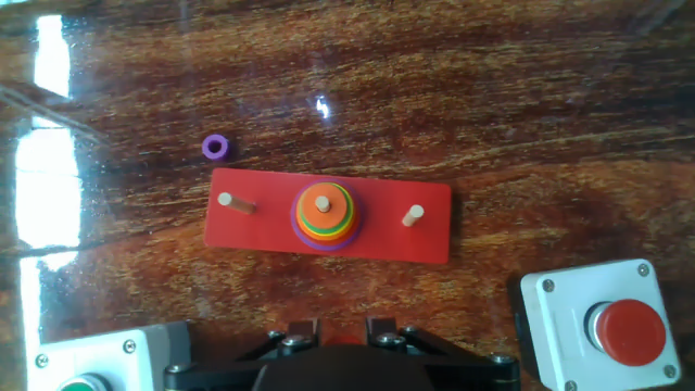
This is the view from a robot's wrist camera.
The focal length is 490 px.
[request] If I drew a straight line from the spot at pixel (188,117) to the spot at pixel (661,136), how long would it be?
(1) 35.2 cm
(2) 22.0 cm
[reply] 1
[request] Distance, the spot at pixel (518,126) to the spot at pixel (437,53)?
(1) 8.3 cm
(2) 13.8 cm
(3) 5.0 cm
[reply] 1
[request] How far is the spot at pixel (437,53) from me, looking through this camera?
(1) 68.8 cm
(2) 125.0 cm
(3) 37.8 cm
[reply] 3
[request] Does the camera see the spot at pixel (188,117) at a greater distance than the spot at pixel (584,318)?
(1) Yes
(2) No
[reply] 1
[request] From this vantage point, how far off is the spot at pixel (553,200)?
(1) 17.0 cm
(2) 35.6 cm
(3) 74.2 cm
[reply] 2
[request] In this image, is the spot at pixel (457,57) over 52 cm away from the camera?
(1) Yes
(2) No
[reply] 2
